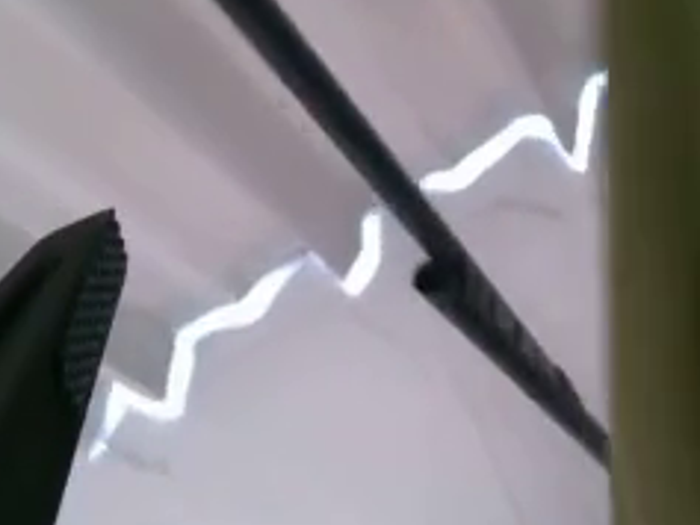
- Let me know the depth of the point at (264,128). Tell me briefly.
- Roughly 1.3 metres from the viewpoint.
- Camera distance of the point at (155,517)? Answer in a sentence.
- That's 1.5 metres.
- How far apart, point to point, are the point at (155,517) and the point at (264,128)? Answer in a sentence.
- It comes to 0.6 metres.
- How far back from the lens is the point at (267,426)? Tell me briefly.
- Maybe 1.5 metres.
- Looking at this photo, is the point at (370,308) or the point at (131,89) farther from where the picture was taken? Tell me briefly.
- The point at (370,308), I'd say.
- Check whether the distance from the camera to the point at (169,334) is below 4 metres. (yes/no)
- Yes
